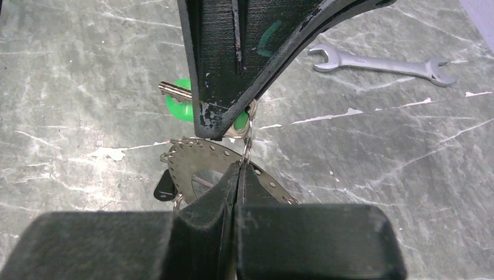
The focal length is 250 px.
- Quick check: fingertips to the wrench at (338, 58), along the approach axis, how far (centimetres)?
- Roughly 22.7 cm.
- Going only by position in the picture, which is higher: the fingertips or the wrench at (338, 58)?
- The wrench at (338, 58).
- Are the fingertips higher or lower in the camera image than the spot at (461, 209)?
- Higher.
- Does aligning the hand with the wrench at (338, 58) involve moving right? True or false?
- True.
